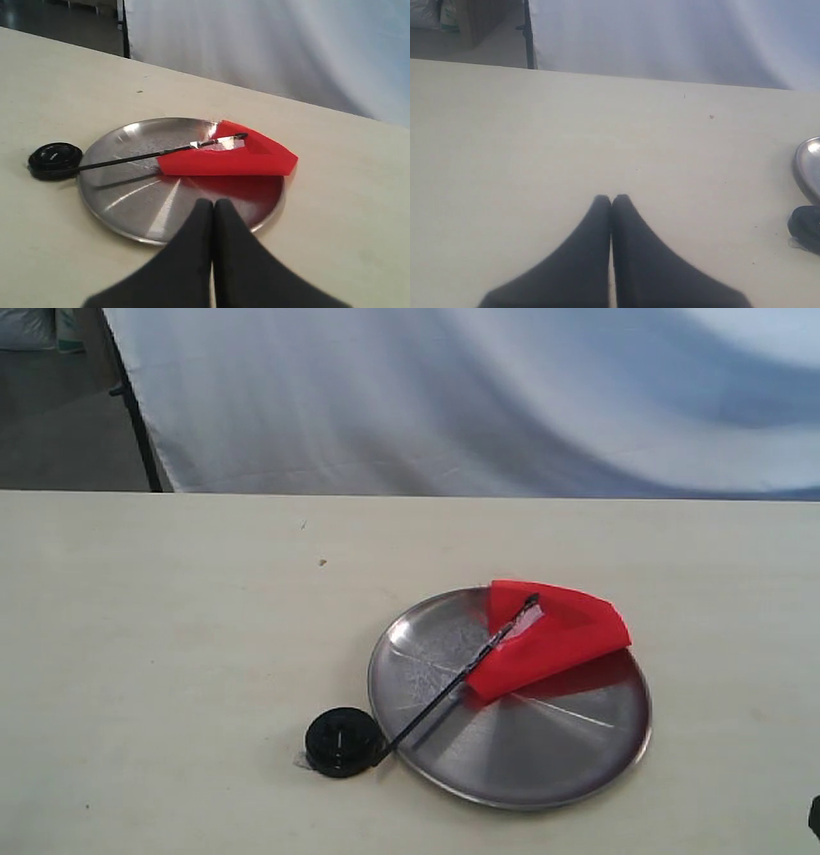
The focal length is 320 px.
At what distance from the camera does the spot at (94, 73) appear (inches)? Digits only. 27.7
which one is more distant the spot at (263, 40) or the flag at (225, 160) spot at (263, 40)
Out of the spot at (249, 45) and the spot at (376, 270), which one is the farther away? spot at (249, 45)
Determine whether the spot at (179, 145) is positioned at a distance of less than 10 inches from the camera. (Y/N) N
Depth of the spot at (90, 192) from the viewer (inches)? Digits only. 14.9
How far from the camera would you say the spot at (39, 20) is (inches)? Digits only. 138.6
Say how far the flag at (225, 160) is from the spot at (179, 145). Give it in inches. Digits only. 3.6
